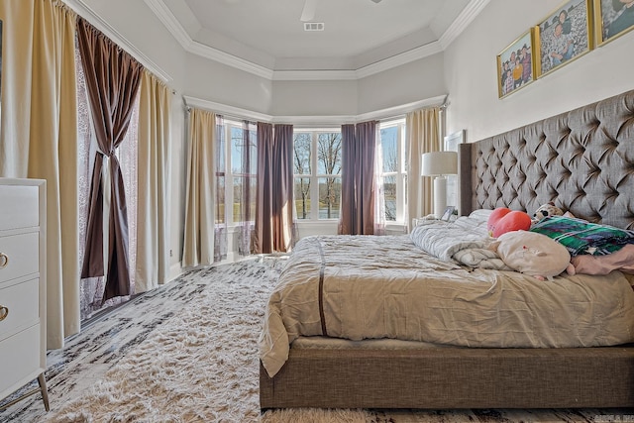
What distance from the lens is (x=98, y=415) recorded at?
1.34m

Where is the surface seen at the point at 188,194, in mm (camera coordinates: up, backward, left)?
(218, -3984, 1663)

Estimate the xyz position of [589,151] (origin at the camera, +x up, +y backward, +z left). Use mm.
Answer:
(339, -1723, -1530)

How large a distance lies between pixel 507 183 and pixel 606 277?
4.32ft

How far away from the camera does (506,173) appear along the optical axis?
2.56m

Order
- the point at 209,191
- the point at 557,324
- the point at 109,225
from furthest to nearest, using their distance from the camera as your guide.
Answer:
the point at 209,191
the point at 109,225
the point at 557,324

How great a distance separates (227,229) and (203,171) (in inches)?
35.2

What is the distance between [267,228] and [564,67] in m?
3.83

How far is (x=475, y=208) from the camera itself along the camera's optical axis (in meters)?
3.11

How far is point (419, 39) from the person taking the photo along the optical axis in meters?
4.06

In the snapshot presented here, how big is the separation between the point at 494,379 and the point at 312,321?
2.64 feet

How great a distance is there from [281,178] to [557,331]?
399 centimetres

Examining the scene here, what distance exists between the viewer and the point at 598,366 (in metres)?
1.28

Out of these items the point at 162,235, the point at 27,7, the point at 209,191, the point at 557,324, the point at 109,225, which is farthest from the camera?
the point at 209,191

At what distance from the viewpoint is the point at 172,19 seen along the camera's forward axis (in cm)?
347

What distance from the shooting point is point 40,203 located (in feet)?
4.58

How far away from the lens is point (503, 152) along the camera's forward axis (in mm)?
2613

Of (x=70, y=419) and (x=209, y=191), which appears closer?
(x=70, y=419)

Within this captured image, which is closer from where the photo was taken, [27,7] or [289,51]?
[27,7]

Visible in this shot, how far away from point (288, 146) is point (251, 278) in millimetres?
2269

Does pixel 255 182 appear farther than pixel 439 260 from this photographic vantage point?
Yes

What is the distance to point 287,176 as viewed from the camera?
4.89 metres

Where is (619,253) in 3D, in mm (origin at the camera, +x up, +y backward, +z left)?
(-183, -1351, -1330)
